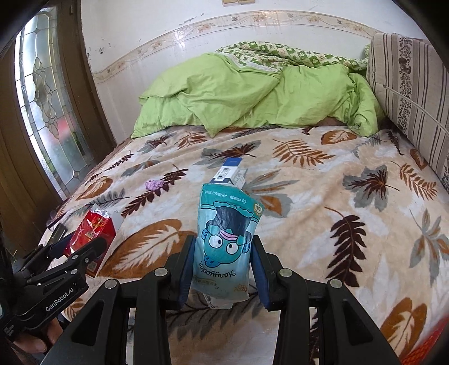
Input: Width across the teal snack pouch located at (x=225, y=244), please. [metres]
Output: 0.035
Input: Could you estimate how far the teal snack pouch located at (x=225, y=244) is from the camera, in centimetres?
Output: 10.3
